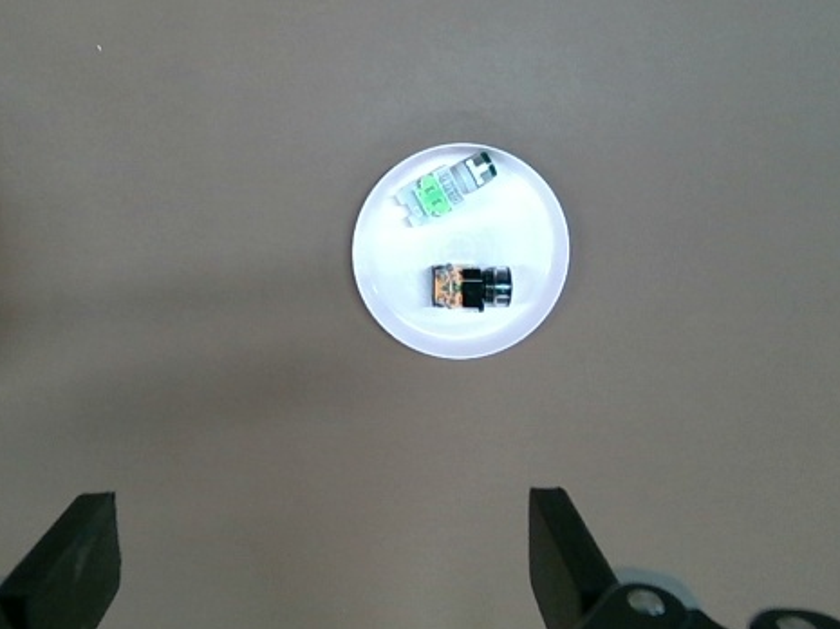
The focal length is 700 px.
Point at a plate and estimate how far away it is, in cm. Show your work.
Location: (512, 223)
Edge pixels: (353, 251), (568, 251)
Apparent span = 568 - 353 = 215 px
Physical span: about 18.4 cm
Depth = focal length * physical span / apparent span = 700 * 18.4 / 215 = 59.9 cm
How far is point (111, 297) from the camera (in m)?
0.617
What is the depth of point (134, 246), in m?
0.611
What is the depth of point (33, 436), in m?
0.631
